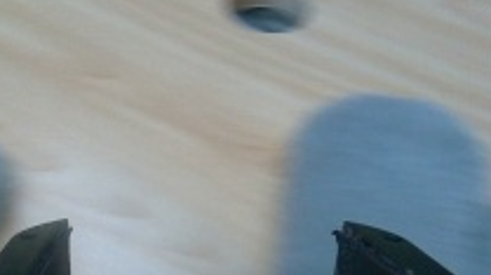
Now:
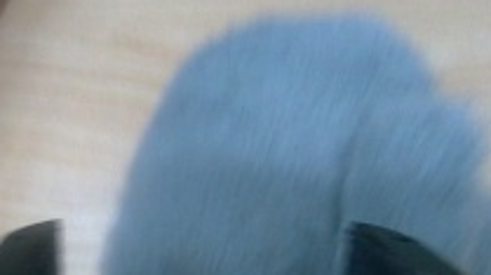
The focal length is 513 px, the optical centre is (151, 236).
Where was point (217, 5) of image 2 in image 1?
out of view
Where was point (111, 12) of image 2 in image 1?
out of view
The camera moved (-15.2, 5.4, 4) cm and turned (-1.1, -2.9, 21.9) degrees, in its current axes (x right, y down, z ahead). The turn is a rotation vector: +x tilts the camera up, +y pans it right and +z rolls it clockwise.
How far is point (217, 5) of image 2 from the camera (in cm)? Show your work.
Match in image 1: out of view, so can't triangulate
Estimated depth ~ 25.2 cm
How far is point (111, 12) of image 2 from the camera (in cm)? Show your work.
Match in image 1: out of view, so can't triangulate
Estimated depth ~ 27.0 cm
